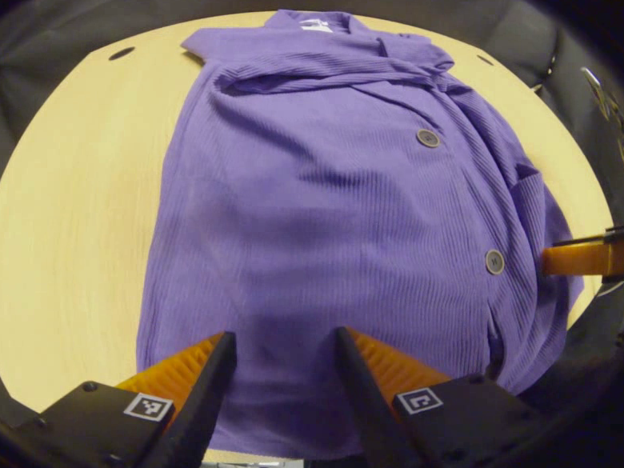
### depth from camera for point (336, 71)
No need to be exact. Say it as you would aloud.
Two hundred sixteen millimetres.

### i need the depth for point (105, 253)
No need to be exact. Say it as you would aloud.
One hundred fifty-three millimetres.

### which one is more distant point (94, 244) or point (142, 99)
Point (142, 99).

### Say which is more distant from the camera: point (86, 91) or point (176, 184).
Point (86, 91).

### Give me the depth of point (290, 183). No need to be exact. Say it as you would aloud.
One hundred eighty-three millimetres.

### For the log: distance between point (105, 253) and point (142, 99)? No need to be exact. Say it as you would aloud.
Two hundred sixteen millimetres.

